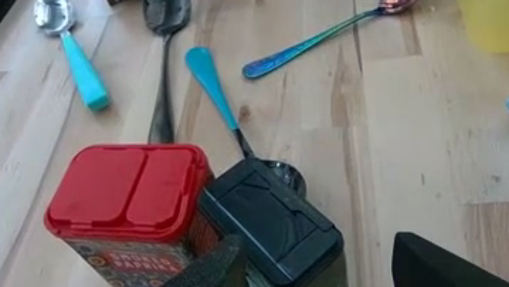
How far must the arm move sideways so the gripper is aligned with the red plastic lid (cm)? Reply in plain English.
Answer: That's 7.2 cm to the left.
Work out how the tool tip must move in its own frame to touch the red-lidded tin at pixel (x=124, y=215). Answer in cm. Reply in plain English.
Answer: Shift 7.1 cm to the left, 2.3 cm down and 6.9 cm forward.
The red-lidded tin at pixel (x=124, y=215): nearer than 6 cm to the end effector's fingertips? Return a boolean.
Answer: false
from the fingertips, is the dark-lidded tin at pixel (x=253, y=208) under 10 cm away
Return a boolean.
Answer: true
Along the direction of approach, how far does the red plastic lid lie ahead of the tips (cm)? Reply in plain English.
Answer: About 8.0 cm along the axis.
